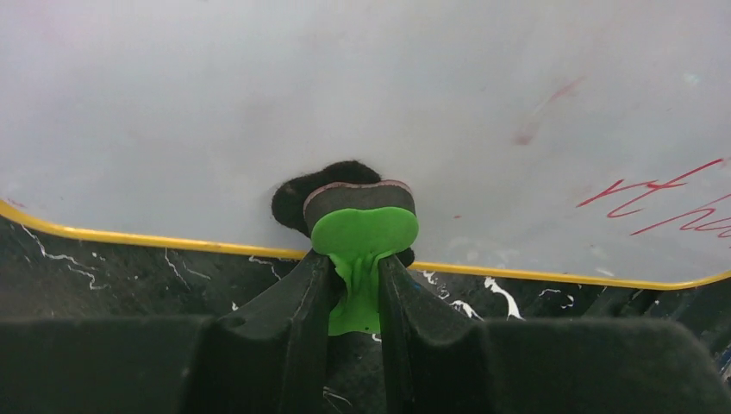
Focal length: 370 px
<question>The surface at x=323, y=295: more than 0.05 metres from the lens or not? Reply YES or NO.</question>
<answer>YES.</answer>
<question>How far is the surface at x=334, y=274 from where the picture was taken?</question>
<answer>Approximately 0.127 metres.</answer>
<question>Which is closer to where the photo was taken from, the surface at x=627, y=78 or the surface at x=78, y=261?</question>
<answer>The surface at x=627, y=78.</answer>
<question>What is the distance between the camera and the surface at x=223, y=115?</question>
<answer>Approximately 0.119 metres.</answer>
